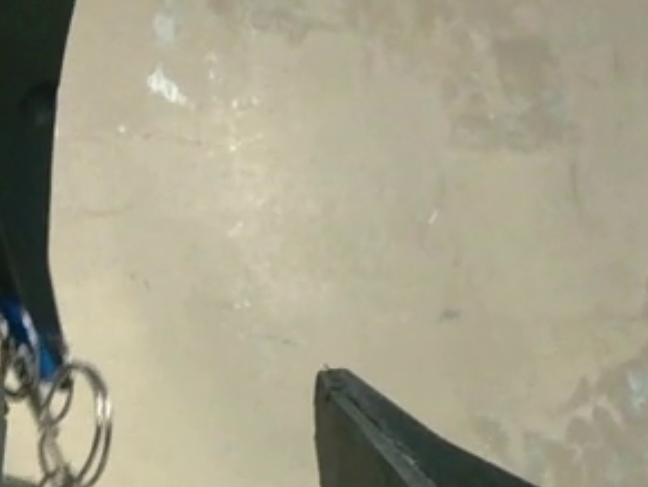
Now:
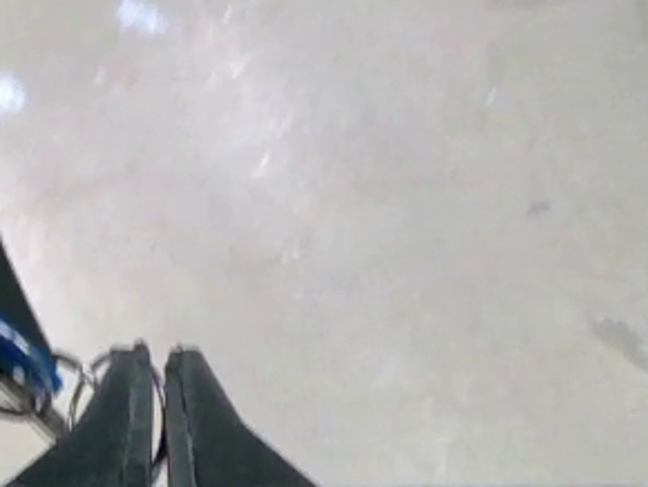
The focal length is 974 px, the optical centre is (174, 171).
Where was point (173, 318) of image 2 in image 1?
[136, 334]
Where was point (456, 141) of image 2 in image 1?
[396, 246]
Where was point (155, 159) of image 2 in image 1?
[151, 204]
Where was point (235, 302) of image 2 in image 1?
[188, 332]
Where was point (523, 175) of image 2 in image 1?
[444, 285]
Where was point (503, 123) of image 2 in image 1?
[438, 240]
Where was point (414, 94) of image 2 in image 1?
[371, 200]
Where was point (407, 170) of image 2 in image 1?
[351, 260]
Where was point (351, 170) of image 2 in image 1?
[306, 249]
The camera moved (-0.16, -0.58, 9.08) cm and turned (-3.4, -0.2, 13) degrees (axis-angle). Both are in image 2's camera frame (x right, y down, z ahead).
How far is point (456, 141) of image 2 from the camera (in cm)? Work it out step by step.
In image 1: (396, 246)
Lens distortion: small
Corrected for the turn = (396, 246) rotated by (3.4, 0.2, -13) degrees = (404, 136)
Disparity in x = 404 - 456 = -52 px
Pixels from centre = 404 - 174 = 230 px
Depth = (focal length * move right - pixels from centre * move ahead) / disparity = (974 * (-0.16) - 230 * 9.08) / (-52) = (-155.84 - 2088.4) / (-52) = -2244.24 / (-52) = 43.2 cm
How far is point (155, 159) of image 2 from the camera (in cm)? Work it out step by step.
In image 1: (151, 204)
Lens distortion: small
Corrected for the turn = (151, 204) rotated by (3.4, 0.2, -13) degrees = (156, 151)
Disparity in y = 151 - 159 = -8 px, too small to triangulate
Depth by eye ~ 40.9 cm
